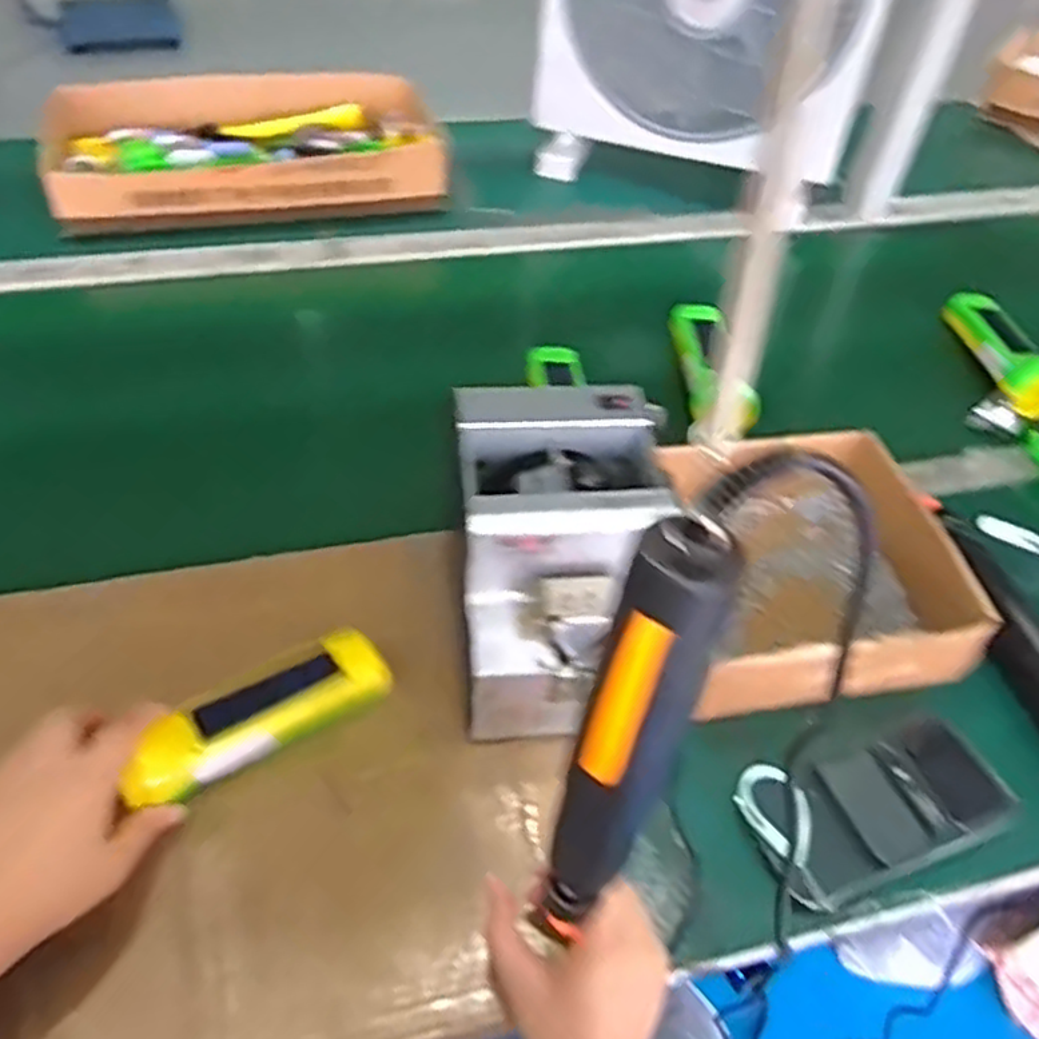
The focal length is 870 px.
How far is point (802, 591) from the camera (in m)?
0.600
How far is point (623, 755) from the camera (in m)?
0.316
